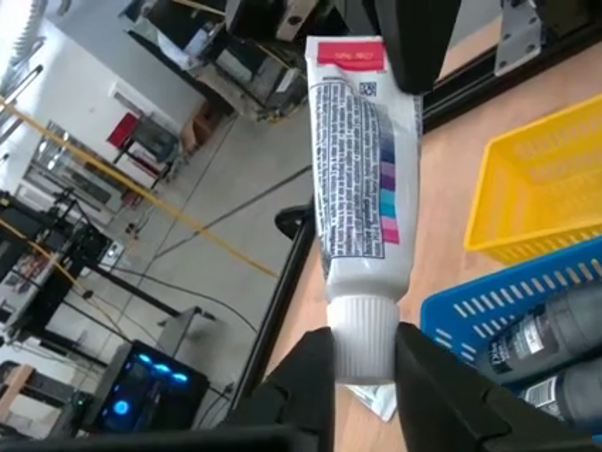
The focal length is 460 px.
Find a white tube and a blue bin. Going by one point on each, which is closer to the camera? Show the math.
White tube: at (365, 114), depth ≈ 12.2 cm
Blue bin: at (466, 313), depth ≈ 31.4 cm
Comparison: 12.2 < 31.4
Closer: white tube
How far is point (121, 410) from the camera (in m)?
2.247
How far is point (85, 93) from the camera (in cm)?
539.4
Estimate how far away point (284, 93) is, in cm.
470.9
